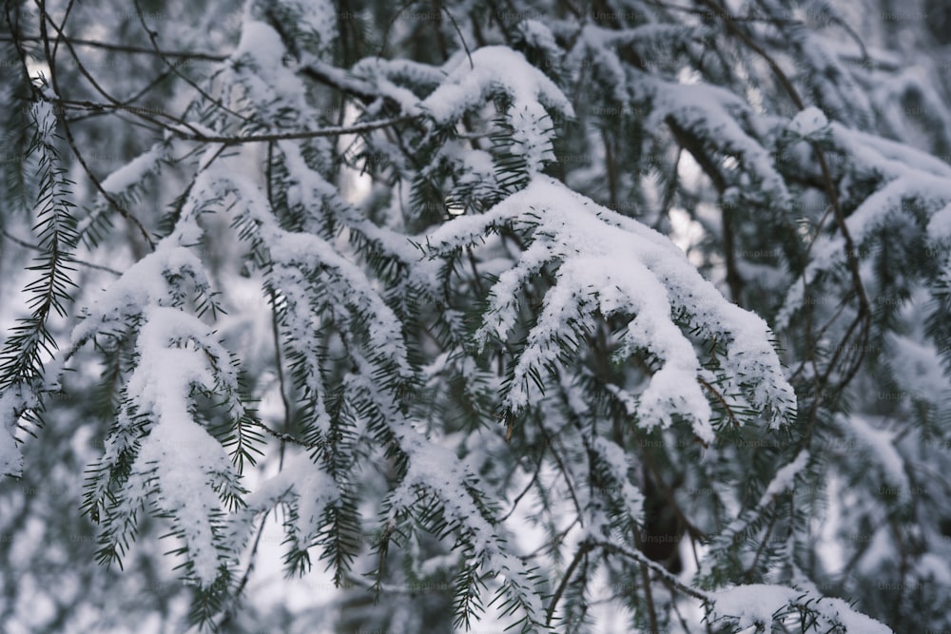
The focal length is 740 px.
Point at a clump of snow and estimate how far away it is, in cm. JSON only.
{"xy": [611, 288], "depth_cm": 60.2}
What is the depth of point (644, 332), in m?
0.577
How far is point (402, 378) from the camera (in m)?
0.799
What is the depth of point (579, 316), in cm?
61.8
